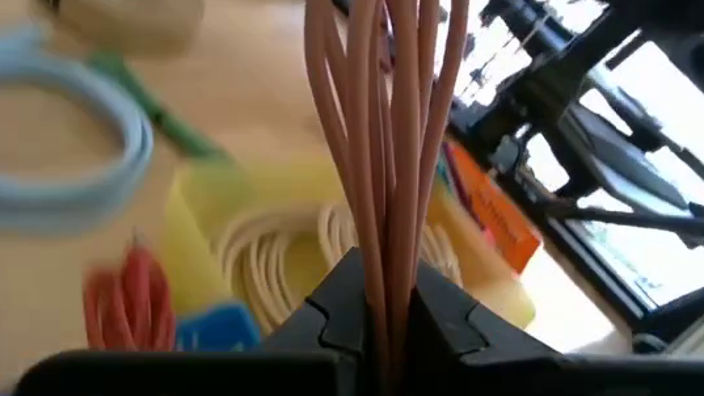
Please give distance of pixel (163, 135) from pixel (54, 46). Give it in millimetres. About 107 mm.
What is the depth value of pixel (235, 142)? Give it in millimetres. About 372 mm.
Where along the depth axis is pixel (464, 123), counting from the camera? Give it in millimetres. About 697 mm.
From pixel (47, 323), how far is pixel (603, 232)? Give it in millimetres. About 775 mm.
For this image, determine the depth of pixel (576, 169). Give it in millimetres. About 846 mm.
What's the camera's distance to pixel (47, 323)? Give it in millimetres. About 205 mm.
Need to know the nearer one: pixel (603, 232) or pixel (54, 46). Pixel (54, 46).
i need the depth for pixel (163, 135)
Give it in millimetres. About 325 mm.
